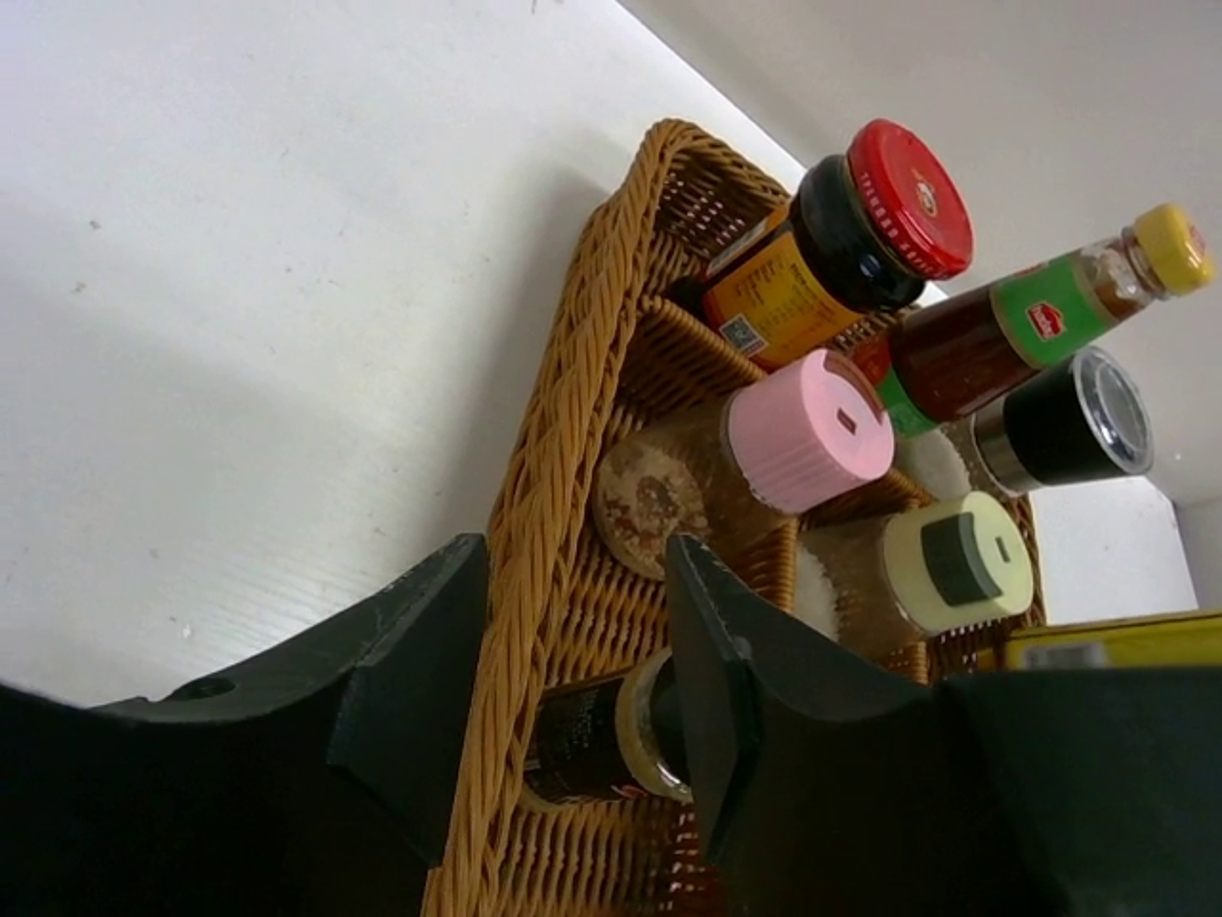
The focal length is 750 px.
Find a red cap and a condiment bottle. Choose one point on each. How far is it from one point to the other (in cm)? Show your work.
Red cap: at (909, 195), depth ≈ 26.7 cm
Condiment bottle: at (718, 472), depth ≈ 25.7 cm
Offset across the image ≈ 12.3 cm
Depth offset = 26.7 - 25.7 = 1.0 cm
Straight-line distance = √(offset across the image² + depth offset²) = √(12.3² + 1.0²) = 12.3 cm
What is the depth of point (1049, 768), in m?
0.031
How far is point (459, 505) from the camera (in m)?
0.279
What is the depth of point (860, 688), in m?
0.071
